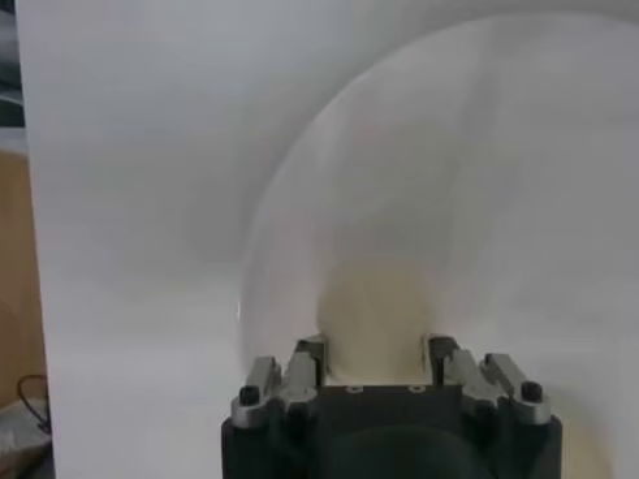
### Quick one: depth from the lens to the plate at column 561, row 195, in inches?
8.7

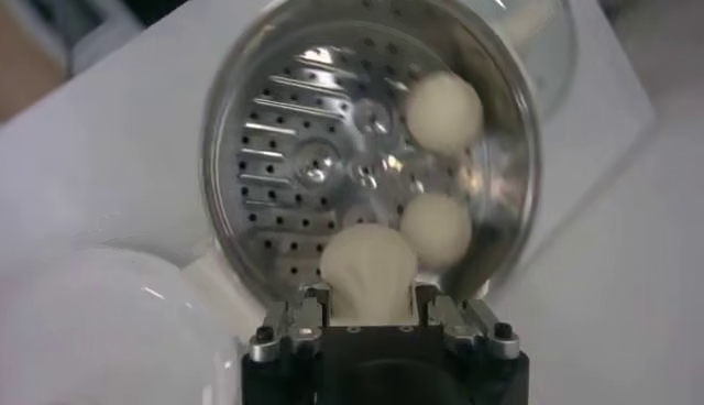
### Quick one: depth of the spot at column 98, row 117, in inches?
16.5

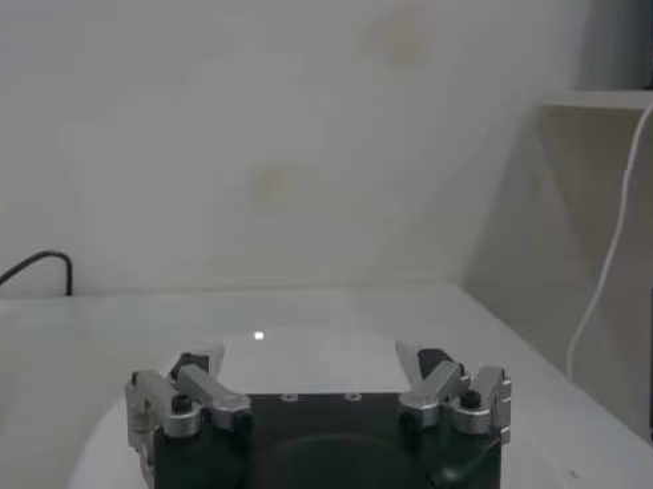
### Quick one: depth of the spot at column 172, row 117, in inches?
19.9

